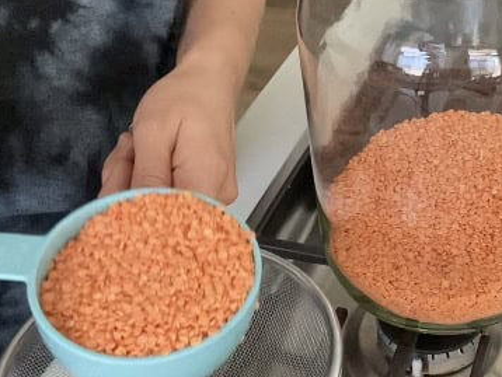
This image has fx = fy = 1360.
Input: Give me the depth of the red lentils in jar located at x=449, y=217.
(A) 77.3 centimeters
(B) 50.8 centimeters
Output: (A) 77.3 centimeters
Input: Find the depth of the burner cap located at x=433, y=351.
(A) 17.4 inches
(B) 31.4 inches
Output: (B) 31.4 inches
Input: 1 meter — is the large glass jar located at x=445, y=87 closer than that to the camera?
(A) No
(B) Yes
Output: (B) Yes
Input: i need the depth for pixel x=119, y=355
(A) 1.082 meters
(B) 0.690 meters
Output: (B) 0.690 meters
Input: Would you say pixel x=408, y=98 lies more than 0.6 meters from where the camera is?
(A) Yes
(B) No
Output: (A) Yes
